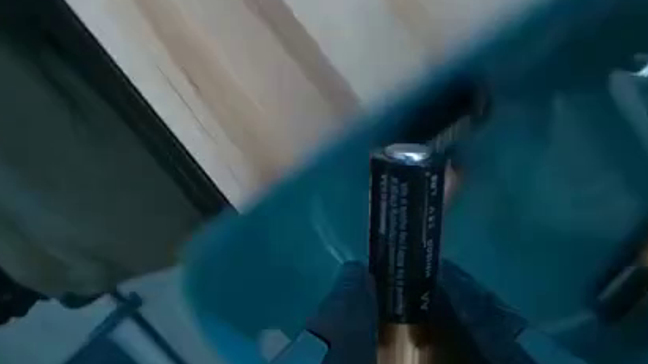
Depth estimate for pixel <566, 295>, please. 21.1cm
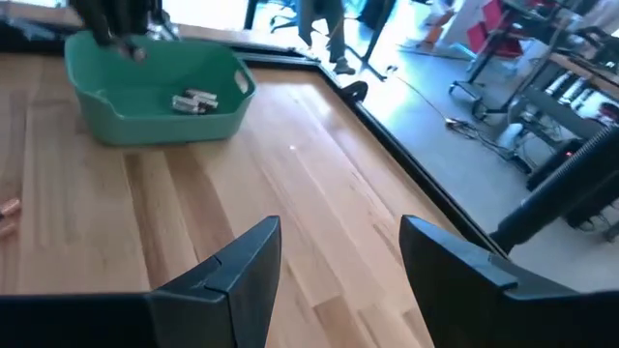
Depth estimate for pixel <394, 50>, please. 397.2cm
